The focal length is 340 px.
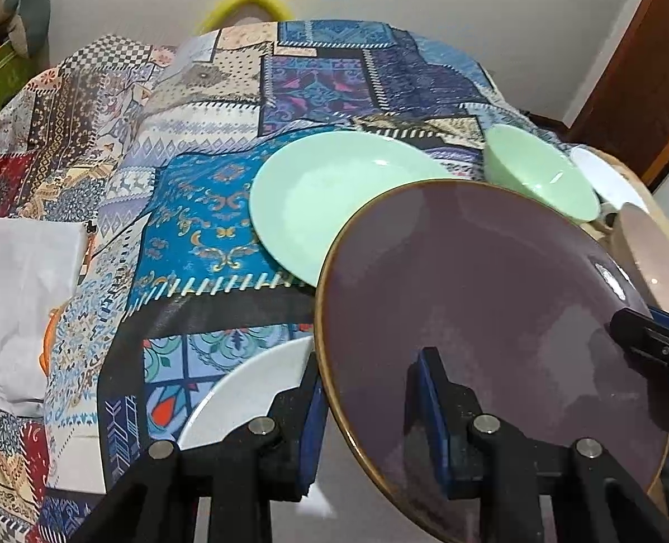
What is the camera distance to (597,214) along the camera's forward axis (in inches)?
10.48

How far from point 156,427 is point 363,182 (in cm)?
25.0

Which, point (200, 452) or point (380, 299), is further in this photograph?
point (380, 299)

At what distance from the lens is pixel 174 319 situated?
200 millimetres

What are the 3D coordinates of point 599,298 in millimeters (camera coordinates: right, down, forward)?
(155, 16, 158)

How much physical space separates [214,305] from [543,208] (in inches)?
8.22

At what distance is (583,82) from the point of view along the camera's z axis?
5.321 ft

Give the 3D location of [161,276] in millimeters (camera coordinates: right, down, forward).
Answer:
(-122, 3, 220)

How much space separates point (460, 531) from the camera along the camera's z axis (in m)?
0.08

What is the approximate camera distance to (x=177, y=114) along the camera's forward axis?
41.5 cm

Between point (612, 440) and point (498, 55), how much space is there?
77.75 inches

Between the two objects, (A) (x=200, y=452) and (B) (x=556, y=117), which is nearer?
(A) (x=200, y=452)

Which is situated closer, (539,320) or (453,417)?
(453,417)

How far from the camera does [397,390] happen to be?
0.11m

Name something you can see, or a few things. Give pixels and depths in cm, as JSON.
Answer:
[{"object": "mint plate", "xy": [331, 191], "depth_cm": 28.5}, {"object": "white plate", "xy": [242, 392], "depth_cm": 16.7}]

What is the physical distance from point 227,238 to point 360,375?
0.544 feet

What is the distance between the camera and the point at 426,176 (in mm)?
301

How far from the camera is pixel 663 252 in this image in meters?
0.27
